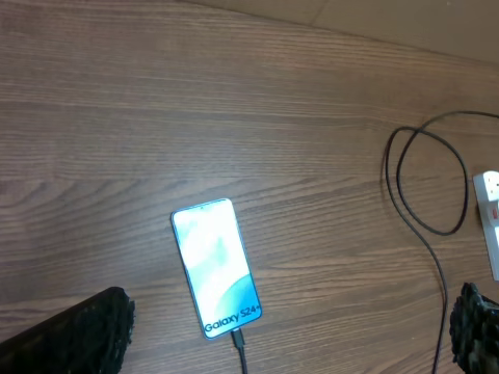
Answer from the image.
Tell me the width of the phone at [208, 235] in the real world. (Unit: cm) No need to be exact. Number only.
7

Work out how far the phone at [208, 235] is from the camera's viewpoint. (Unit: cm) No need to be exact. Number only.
42

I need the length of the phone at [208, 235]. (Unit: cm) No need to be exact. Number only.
16

